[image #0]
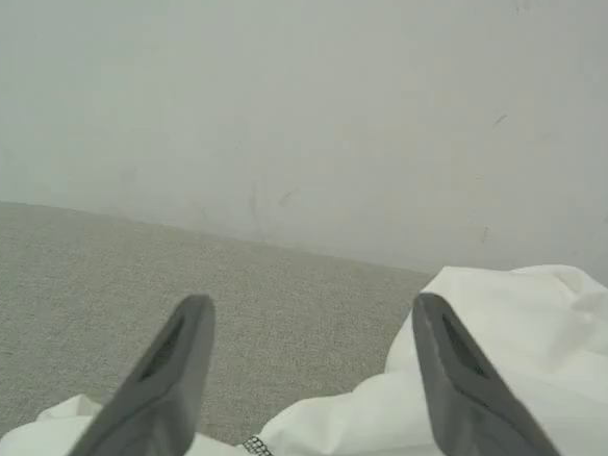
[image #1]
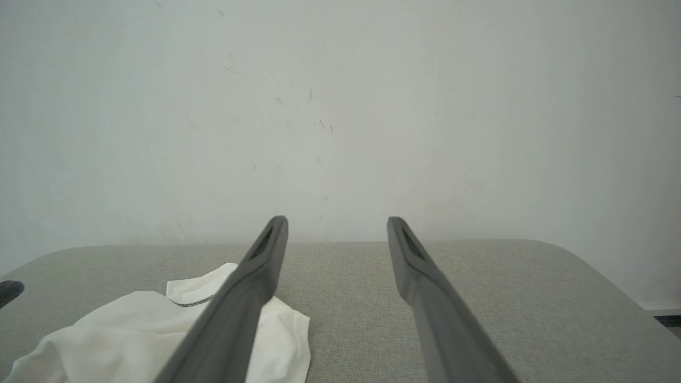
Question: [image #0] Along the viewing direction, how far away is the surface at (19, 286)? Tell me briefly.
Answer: It's roughly 14 in from the lens.

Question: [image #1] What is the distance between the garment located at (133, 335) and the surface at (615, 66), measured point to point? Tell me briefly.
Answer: Around 31 in.

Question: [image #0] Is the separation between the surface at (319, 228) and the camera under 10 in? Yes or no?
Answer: no

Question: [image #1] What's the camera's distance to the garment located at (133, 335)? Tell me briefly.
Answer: Roughly 9 in from the viewpoint.

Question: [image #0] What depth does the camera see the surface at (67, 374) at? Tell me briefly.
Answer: The depth is 11 in.

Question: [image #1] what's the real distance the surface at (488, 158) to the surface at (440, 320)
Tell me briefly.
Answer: Estimated: 21 in.

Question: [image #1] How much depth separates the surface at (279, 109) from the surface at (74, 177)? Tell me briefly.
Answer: That's about 5 in.

